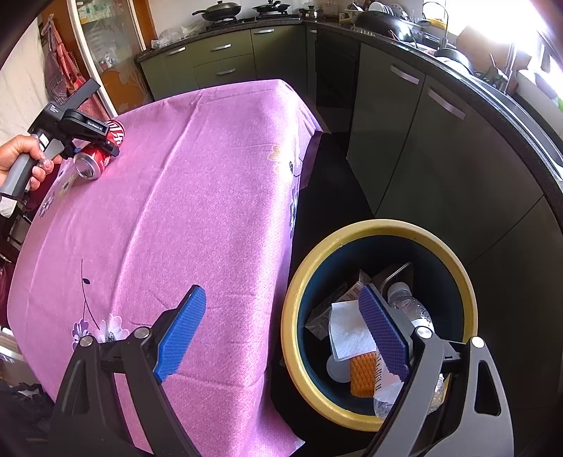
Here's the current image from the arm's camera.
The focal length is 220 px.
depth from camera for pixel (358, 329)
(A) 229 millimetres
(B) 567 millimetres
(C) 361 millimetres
A
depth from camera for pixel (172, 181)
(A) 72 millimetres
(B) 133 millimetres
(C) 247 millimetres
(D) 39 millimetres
C
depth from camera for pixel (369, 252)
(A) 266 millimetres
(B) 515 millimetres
A
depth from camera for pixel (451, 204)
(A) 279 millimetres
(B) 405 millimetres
B
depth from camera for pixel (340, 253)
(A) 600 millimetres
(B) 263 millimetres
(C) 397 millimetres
B
